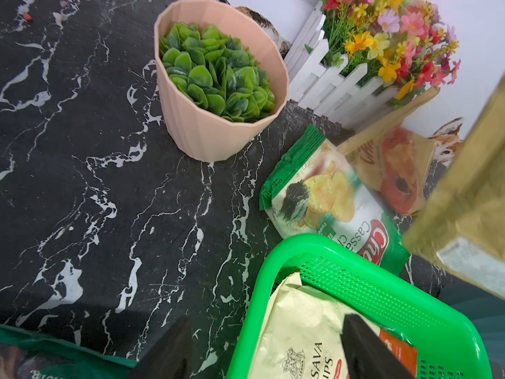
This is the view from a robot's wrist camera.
**Question:** To get the tool pointing straight at the cream-and-orange chip bag at (298, 351), which way do I go and by how much?
**Answer:** right 3.1 centimeters and down 18.1 centimeters

**Question:** How far apart sideways are the gripper tips and the green-white bag at (323, 203), and in what direction?
**Answer:** right 8.2 centimeters

**Question:** How far away along the pointing direction is the cream-and-orange chip bag at (298, 351) from the gripper fingertips?
**Answer:** 9.9 centimeters

**Question:** Estimate the left/right move needed to align the gripper with the green basket at (392, 301).
**Answer:** right 16.3 centimeters

